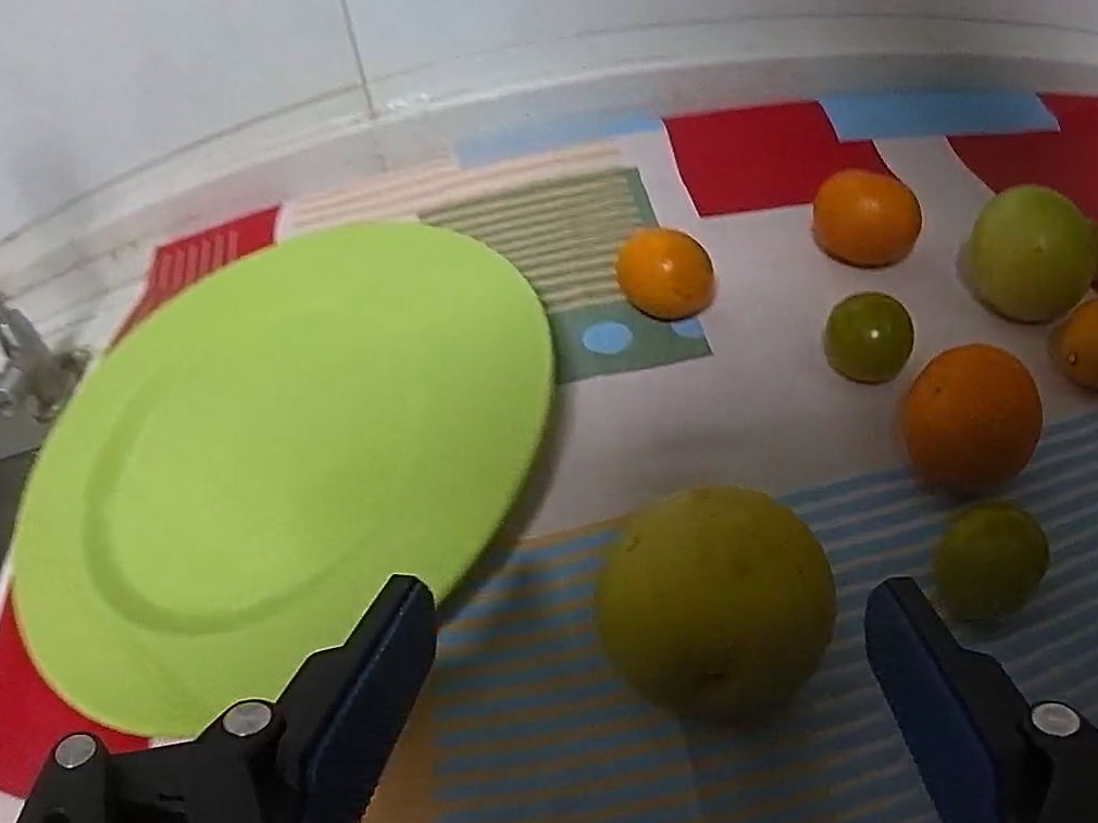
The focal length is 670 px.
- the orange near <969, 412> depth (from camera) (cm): 16
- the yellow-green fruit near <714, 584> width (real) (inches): 2
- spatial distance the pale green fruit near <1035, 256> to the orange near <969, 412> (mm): 85
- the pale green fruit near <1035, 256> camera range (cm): 20
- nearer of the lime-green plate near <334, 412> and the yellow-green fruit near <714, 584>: yellow-green fruit
